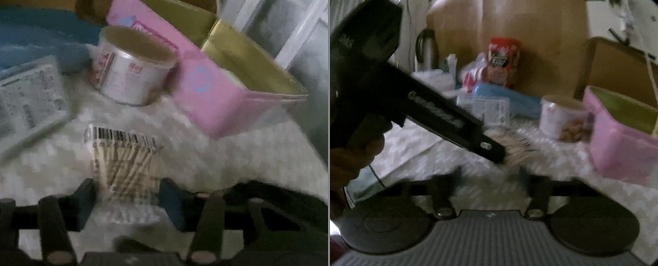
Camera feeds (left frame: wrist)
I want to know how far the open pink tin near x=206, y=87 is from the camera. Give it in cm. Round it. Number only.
26
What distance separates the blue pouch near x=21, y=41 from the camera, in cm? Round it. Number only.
15
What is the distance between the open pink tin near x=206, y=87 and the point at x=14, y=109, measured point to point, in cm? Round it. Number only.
19
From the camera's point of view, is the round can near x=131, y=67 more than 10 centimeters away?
Yes.
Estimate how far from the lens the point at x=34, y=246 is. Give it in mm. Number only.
114
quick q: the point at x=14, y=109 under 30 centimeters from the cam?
Yes.
